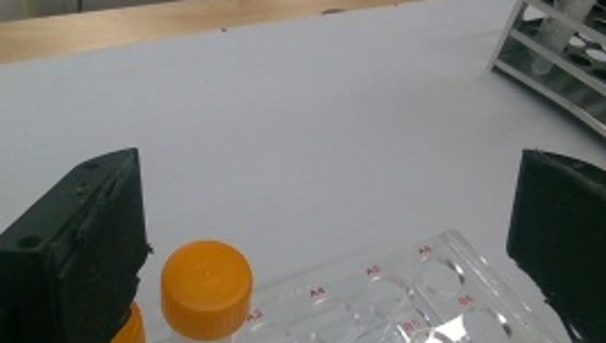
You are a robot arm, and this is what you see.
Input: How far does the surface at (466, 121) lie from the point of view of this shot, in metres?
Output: 0.391 m
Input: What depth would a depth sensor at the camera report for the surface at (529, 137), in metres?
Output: 0.389 m
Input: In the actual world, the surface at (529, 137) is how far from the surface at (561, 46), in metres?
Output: 0.081 m
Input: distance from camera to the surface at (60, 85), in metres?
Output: 0.343 m
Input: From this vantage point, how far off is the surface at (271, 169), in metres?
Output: 0.316 m
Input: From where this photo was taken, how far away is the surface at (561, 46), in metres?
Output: 0.403 m
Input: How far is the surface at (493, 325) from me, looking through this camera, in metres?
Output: 0.176 m
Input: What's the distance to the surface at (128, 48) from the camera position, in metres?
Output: 0.390 m
